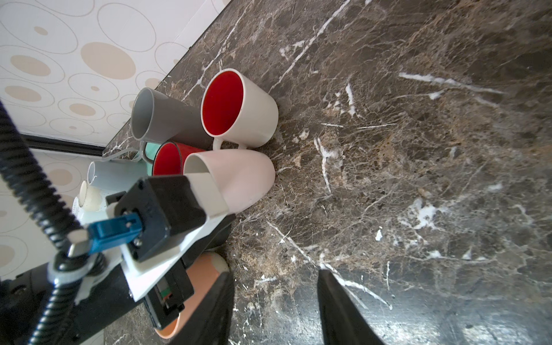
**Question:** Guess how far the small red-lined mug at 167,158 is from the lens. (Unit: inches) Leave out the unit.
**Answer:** 13.2

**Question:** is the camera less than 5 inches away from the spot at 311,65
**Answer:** no

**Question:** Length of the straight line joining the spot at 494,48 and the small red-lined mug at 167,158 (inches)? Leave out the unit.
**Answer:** 16.7

